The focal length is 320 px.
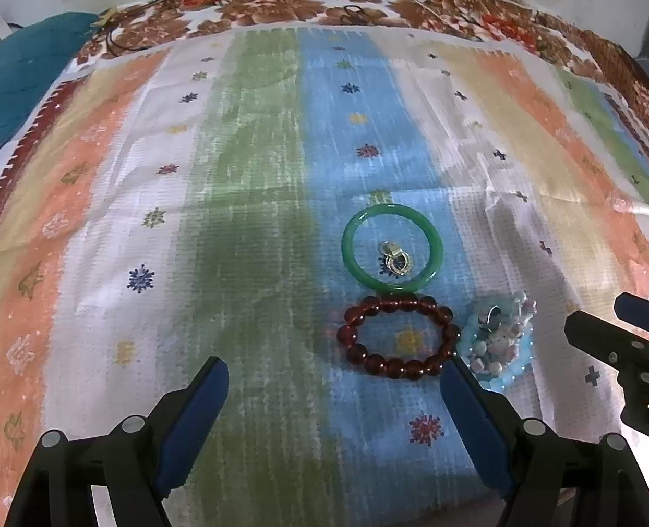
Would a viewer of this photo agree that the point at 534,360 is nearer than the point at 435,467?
No

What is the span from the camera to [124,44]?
0.446 m

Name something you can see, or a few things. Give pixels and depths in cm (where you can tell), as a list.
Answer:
- green bangle (391, 248)
- striped cloth (250, 196): 25.4 cm
- dark red bead bracelet (399, 336)

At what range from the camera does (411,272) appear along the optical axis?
22.3cm

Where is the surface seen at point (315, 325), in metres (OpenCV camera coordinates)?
(-0.006, 0.040, 0.204)

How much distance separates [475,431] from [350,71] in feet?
1.336

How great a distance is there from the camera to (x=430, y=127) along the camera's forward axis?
303 mm

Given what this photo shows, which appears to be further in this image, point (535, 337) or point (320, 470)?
point (535, 337)

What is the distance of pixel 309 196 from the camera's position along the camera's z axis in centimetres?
25.5

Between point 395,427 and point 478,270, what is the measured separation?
0.427 feet

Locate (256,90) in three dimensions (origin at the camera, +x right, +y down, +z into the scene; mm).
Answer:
(-79, -202, 330)

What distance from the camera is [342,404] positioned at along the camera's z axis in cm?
17.7

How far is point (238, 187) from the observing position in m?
0.258

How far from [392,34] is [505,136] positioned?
301 mm

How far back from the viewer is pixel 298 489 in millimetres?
147

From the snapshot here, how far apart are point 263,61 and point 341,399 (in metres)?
0.414

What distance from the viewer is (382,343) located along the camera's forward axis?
198 millimetres

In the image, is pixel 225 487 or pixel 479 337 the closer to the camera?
pixel 225 487
